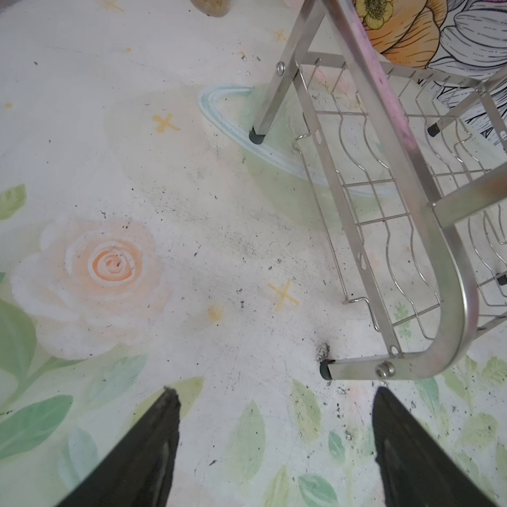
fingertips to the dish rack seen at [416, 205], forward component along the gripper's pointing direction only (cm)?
6.7
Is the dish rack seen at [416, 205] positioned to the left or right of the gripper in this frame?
right
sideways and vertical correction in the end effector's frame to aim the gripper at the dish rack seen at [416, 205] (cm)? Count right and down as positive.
[6.5, -4.3]
